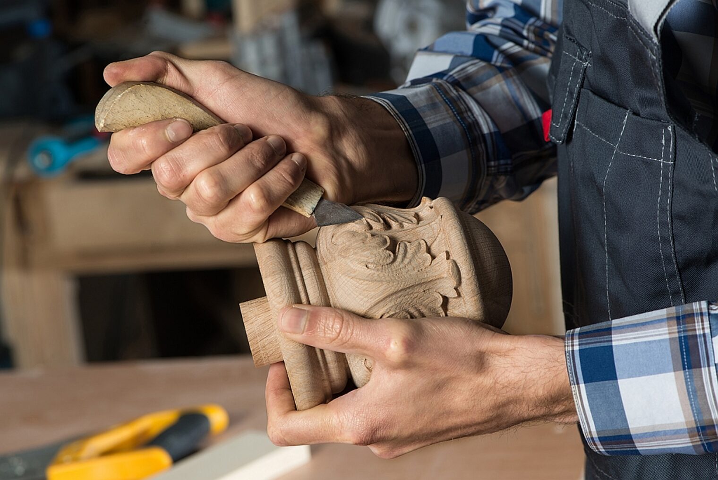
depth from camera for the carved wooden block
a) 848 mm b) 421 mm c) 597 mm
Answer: c
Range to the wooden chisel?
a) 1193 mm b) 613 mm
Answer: b
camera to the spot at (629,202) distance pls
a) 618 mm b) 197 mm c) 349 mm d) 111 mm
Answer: a
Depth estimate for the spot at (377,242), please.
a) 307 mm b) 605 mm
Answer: b
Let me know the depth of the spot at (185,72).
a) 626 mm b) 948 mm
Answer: a
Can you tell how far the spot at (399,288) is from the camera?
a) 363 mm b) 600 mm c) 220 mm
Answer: b
